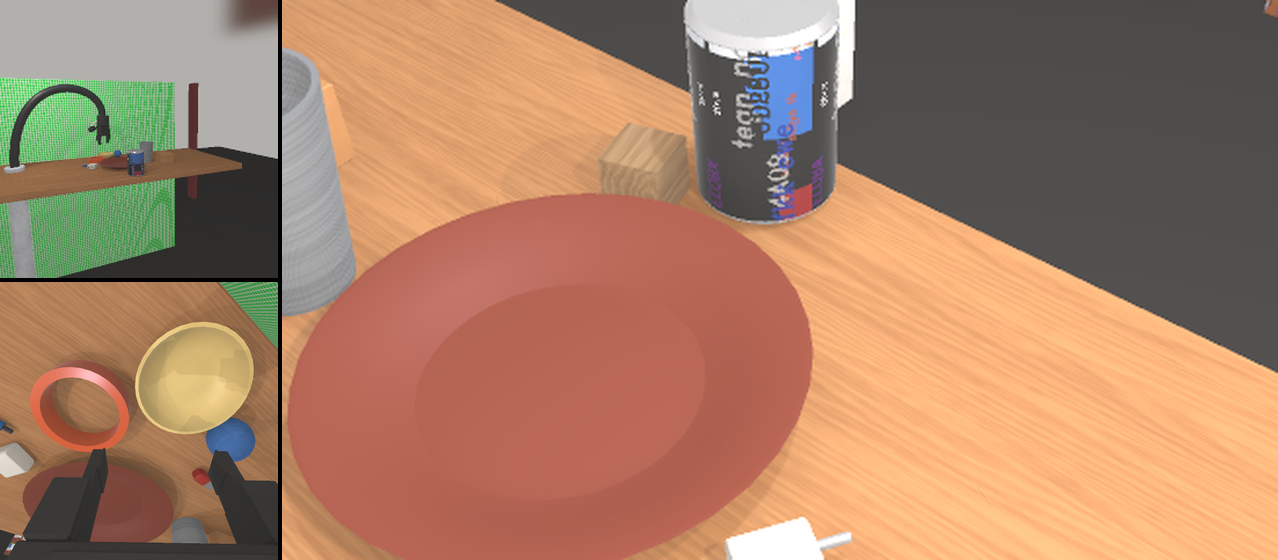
Looking through the camera, the plug located at (x=202, y=478) is about 22.3 cm away.
The distance from the plug located at (x=202, y=478) to the surface at (x=156, y=500) is 7.7 cm.
From the camera's viewpoint, the closer of the bowl located at (x=194, y=377) and the plate located at (x=119, y=505) is the bowl.
Of the two, the surface at (x=156, y=500) and the ball located at (x=232, y=439), the farther is the surface at (x=156, y=500).
The surface at (x=274, y=397) sits 17.5 cm from the camera.
